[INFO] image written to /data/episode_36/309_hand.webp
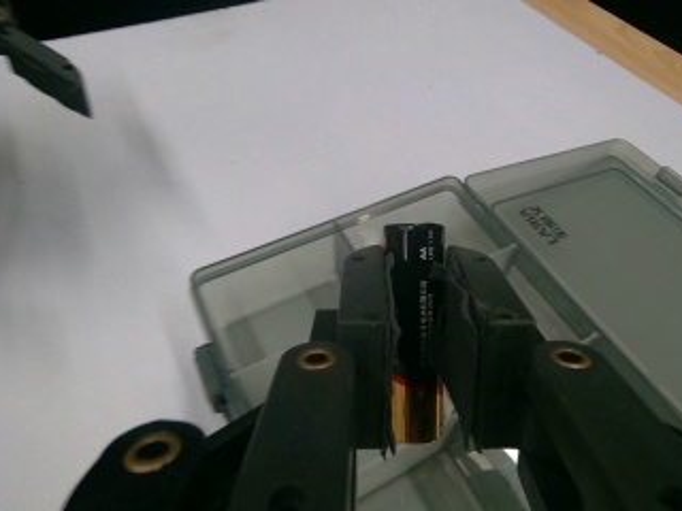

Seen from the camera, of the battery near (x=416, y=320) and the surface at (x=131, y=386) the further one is the surface at (x=131, y=386).
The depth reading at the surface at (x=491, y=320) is 7.3 cm.
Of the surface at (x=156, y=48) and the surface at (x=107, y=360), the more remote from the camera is the surface at (x=156, y=48).
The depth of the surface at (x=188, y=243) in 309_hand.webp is 25.4 cm.
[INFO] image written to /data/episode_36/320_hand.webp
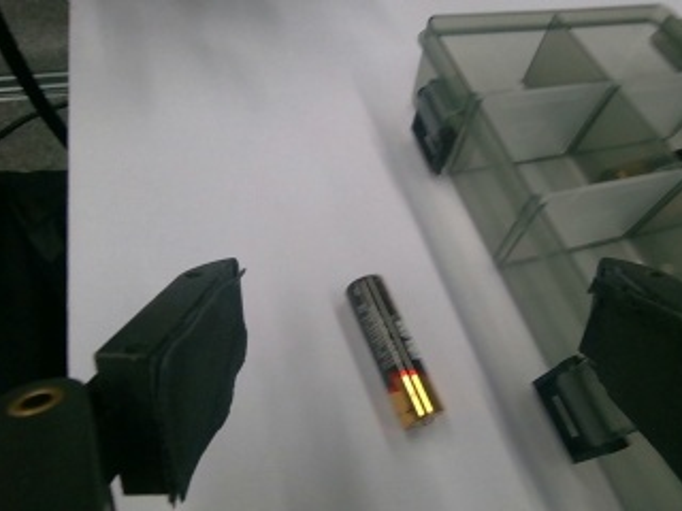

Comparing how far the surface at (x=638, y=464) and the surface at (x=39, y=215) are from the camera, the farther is the surface at (x=39, y=215).
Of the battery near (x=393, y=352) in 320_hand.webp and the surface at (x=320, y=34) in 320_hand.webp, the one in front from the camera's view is the battery near (x=393, y=352) in 320_hand.webp.
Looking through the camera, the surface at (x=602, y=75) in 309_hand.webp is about 34.3 cm away.
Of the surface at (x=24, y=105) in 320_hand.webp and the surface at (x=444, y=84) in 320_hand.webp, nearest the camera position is the surface at (x=444, y=84) in 320_hand.webp.
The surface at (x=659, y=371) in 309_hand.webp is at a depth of 19.9 cm.
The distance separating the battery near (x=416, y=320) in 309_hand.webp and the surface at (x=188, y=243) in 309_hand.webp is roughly 18.8 cm.
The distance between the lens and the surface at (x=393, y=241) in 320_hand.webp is 18.0 cm.
